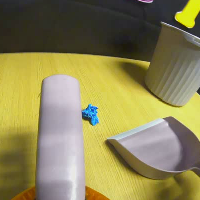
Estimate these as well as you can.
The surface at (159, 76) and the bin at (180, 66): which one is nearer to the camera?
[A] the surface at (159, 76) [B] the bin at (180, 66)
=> [B] the bin at (180, 66)
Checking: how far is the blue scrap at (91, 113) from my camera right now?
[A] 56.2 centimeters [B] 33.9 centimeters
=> [B] 33.9 centimeters
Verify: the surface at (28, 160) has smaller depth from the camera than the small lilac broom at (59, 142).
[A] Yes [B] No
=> [B] No
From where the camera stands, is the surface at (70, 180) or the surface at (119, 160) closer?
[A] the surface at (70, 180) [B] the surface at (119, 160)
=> [A] the surface at (70, 180)
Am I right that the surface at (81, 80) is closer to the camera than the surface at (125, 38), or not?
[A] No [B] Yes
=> [B] Yes
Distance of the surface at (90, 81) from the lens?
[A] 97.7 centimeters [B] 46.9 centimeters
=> [B] 46.9 centimeters
